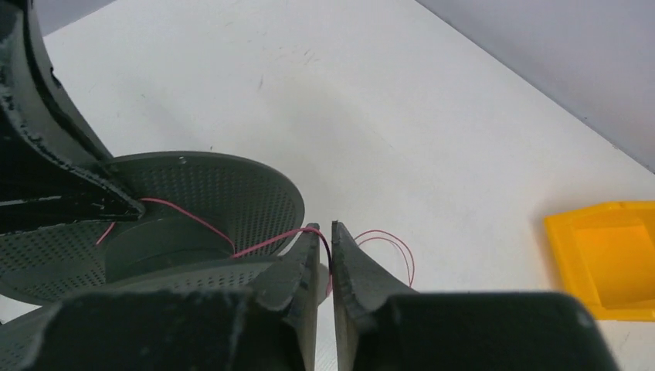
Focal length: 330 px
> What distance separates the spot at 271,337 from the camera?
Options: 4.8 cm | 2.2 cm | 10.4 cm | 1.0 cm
4.8 cm
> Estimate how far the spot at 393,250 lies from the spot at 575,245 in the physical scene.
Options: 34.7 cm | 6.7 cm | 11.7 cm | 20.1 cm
20.1 cm
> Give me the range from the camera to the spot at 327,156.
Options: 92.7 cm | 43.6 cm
43.6 cm
